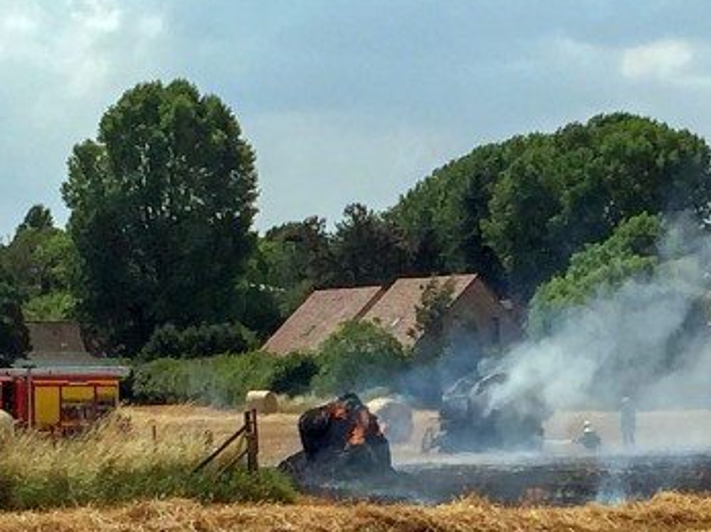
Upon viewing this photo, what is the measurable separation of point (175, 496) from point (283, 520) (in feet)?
14.6

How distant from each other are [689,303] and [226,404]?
2022cm

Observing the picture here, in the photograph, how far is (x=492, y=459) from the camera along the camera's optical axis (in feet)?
150

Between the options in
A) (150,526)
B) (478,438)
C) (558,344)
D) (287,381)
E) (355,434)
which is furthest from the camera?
(287,381)

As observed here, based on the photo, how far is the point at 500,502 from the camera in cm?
3154

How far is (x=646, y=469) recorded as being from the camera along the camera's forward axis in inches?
1562

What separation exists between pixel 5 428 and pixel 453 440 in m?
18.5

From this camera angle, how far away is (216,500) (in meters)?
28.9

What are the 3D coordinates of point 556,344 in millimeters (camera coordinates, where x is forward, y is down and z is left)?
(62412, 2830, -7201)

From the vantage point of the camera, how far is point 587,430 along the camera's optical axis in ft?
160

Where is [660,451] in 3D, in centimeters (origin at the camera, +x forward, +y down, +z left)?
(4818, 516, -849)

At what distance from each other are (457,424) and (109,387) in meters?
10.7

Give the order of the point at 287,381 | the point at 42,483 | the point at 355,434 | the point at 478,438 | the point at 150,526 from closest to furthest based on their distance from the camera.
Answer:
1. the point at 150,526
2. the point at 42,483
3. the point at 355,434
4. the point at 478,438
5. the point at 287,381

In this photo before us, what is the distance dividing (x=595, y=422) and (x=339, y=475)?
71.7ft

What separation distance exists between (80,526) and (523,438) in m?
26.6

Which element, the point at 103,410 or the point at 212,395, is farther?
the point at 212,395

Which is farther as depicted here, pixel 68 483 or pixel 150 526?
pixel 68 483

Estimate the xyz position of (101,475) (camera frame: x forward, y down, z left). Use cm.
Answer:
(2919, 349, 421)

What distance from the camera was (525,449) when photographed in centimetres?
4893

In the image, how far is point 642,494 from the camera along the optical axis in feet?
107

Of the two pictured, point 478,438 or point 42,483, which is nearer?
point 42,483

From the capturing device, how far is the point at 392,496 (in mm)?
34028

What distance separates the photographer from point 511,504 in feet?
101
